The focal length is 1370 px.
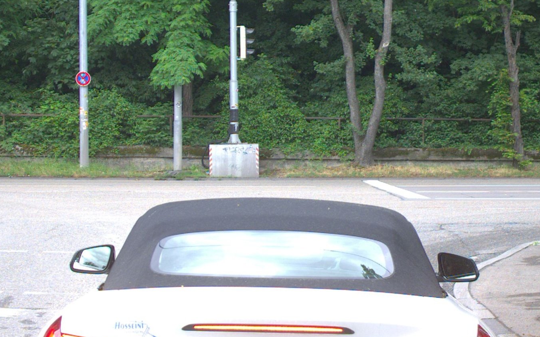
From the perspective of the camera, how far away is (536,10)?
42083 mm

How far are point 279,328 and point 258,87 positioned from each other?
36.5 m

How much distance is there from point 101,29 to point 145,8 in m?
1.44

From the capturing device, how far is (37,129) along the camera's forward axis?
41256mm

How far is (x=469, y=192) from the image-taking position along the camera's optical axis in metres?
32.2

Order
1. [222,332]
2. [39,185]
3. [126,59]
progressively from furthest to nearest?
1. [126,59]
2. [39,185]
3. [222,332]

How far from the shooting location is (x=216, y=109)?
42392mm

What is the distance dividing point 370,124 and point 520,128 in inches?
181

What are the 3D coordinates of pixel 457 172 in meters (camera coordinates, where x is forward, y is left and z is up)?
(39.53, -5.42, -0.11)

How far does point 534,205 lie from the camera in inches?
1079

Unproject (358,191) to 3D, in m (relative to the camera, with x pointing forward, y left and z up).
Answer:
(32.79, -2.10, -0.54)

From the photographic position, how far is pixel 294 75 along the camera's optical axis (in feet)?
139

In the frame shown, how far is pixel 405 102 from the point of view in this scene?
135ft

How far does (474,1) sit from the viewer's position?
40.3 meters

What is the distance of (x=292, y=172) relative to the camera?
40168mm

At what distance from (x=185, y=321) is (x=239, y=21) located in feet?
132

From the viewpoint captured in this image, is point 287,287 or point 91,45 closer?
point 287,287

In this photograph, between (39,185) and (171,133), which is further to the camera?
(171,133)

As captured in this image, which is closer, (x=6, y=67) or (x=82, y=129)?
(x=82, y=129)

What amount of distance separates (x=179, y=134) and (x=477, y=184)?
9882 millimetres

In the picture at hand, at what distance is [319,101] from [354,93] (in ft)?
8.72

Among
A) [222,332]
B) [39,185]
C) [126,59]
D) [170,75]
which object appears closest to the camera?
[222,332]

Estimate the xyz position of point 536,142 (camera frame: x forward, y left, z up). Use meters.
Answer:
(41.07, -7.98, 0.79)
